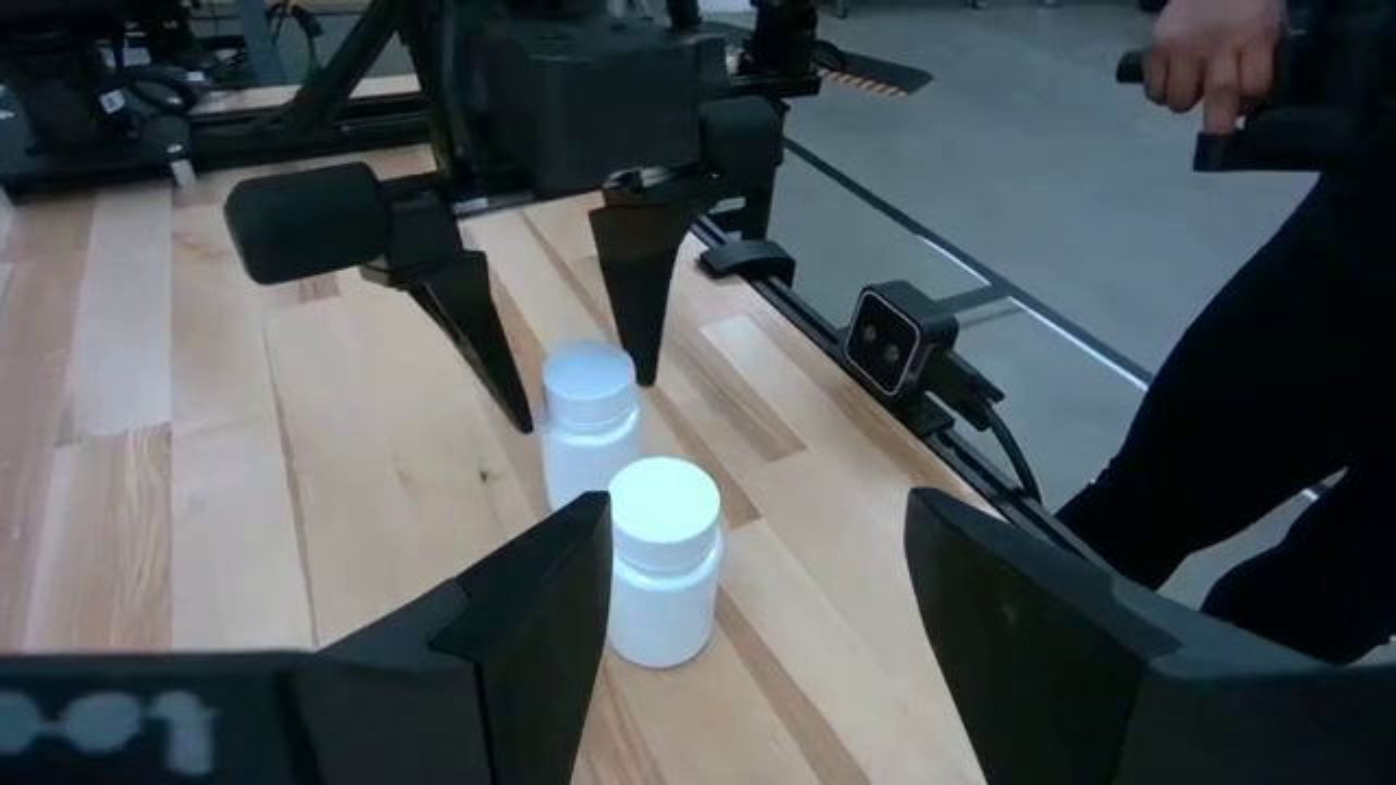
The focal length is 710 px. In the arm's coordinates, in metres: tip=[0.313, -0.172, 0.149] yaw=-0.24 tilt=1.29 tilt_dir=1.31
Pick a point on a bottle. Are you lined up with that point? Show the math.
Bottle: at (666, 504)
Going straight down, the gripper lands: below the picture
Gap right in the picture: about -0.018 m
Gap up in the picture: about 0.081 m
Picture right, in the arm's axes = (cos(yaw), sin(yaw)) = (cos(-0.24), sin(-0.24)) = (0.971, -0.238)
Picture up, in the arm's axes = (-sin(yaw), cos(yaw)) = (0.238, 0.971)
Move = gap right * picture right + gap up * picture up = -0.018 * (0.971, -0.238) + 0.081 * (0.238, 0.971) = (0.002, 0.083) m
Target = tip + move = (0.313, -0.172) + (0.002, 0.083) = (0.315, -0.089) m
Length of the move = sqrt(0.002^2 + 0.083^2) = 0.083 m
Lined up (within 0.02 m)? 0.083 >= 0.02, so no
